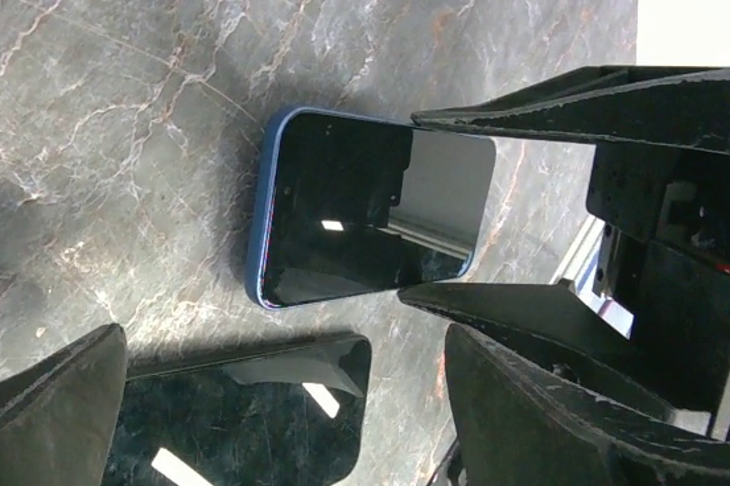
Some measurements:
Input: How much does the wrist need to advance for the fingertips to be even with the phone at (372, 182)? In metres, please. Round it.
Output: 0.08 metres
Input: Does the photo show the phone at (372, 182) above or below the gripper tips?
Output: above
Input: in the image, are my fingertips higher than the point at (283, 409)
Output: yes
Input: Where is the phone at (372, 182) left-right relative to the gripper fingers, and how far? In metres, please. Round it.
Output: 0.03 metres to the right
